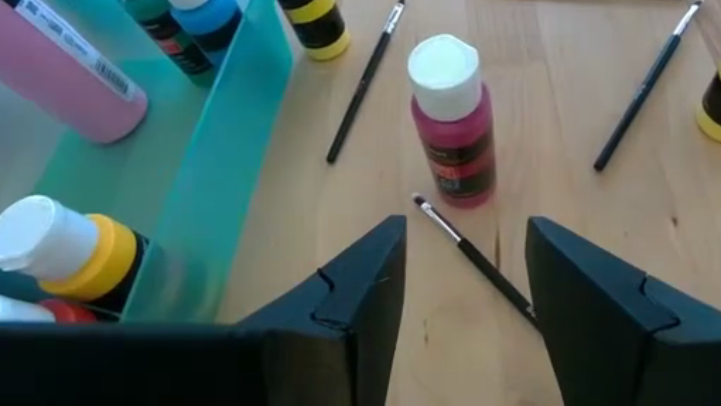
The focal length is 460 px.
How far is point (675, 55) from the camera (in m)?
0.274
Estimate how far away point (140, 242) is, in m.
0.198
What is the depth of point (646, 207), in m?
0.230
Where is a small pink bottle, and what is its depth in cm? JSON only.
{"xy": [451, 96], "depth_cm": 16.9}
